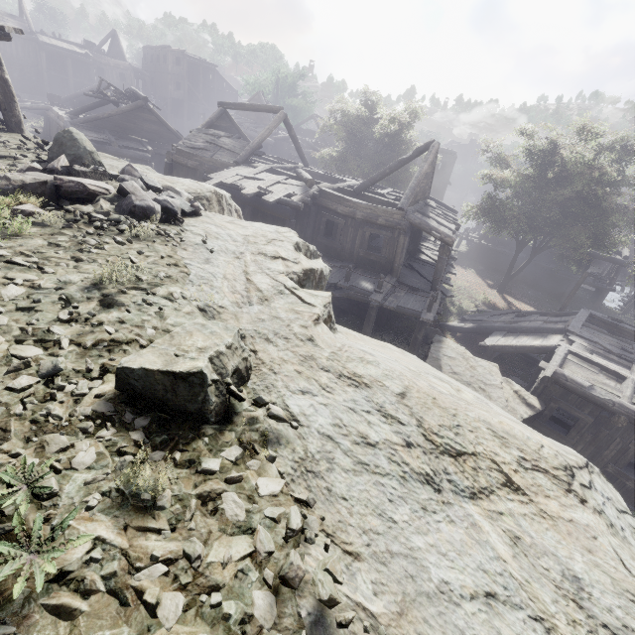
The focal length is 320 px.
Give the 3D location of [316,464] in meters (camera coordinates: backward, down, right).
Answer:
(-2.21, 1.02, -0.01)

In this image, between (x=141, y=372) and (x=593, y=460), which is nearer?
(x=141, y=372)

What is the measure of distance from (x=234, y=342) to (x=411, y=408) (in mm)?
1590

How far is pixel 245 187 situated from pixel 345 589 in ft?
48.7

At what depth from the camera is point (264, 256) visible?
5289 millimetres

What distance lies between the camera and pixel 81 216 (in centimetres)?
464

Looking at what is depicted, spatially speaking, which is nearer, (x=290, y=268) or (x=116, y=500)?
(x=116, y=500)

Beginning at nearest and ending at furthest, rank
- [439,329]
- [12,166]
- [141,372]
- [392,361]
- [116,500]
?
[116,500]
[141,372]
[392,361]
[12,166]
[439,329]

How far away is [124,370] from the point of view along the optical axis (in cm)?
214

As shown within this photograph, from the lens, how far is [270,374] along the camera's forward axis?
2898 millimetres

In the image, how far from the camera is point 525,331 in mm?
15711

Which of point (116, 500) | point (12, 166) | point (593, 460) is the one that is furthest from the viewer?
point (593, 460)

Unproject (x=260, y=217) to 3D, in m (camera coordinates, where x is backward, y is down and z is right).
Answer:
(-17.42, -5.47, -3.13)

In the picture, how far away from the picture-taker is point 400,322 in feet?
56.7

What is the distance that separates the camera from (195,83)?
48.0 metres

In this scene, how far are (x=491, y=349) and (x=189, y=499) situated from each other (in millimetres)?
15636

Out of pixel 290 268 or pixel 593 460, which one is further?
pixel 593 460

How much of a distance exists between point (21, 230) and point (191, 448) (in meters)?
3.91

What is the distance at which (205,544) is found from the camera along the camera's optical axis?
1598 millimetres

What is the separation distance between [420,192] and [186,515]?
18.6 metres

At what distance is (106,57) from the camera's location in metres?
39.4

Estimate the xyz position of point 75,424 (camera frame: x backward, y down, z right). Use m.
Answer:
(-1.92, 0.64, -1.46)

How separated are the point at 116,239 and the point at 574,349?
51.5ft
